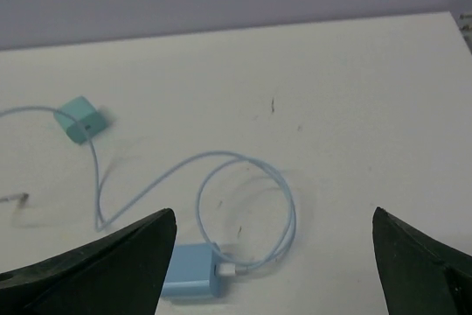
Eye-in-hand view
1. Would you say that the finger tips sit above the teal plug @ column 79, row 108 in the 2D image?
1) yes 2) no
2) no
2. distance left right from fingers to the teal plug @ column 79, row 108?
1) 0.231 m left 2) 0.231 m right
1) 0.231 m left
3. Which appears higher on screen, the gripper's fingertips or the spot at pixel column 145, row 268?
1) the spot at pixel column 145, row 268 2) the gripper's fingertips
2) the gripper's fingertips
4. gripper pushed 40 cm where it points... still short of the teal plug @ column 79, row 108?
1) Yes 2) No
2) No
